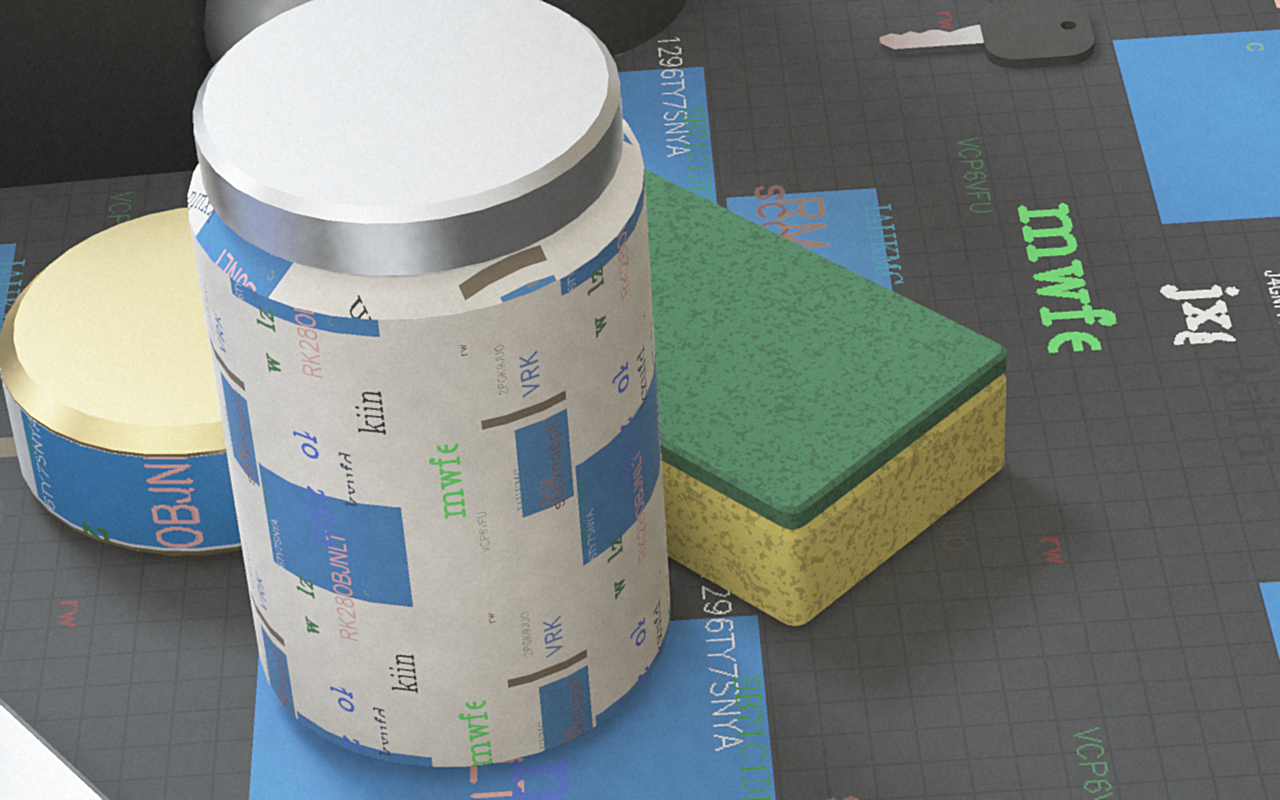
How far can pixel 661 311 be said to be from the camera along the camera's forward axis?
72.7cm

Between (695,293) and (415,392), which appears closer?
(415,392)

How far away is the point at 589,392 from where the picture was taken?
2.040 feet

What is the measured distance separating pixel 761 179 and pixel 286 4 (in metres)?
0.121

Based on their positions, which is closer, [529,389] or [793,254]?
[529,389]

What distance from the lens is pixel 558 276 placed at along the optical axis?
60.2 cm

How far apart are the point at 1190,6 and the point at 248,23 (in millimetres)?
235

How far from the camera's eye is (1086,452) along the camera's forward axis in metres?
0.735

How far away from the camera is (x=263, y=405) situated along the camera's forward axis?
0.621 metres

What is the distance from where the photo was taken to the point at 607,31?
85.9 centimetres

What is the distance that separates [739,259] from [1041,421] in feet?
0.242

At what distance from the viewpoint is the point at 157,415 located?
704mm

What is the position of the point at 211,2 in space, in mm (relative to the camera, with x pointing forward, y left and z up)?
(837, 103, 96)

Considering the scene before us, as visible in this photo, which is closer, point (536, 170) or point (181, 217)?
point (536, 170)

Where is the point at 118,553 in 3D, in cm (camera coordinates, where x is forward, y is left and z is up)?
(72.5, 10.9, -3.2)

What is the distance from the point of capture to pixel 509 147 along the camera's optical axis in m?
0.599

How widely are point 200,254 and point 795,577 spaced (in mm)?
143
